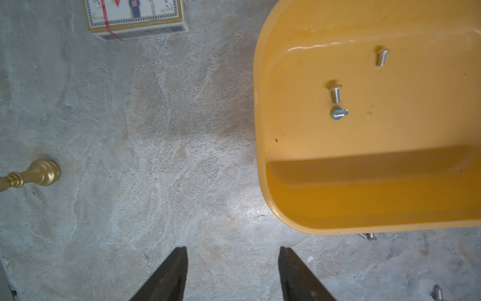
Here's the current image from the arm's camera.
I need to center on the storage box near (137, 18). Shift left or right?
Left.
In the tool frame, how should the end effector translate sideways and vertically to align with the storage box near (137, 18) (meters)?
Left 0.084 m, up 0.124 m.
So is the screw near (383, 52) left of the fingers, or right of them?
Right.
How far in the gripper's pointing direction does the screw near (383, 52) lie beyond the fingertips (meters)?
Around 0.116 m.
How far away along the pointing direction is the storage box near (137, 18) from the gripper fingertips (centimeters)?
Around 12.0 cm.
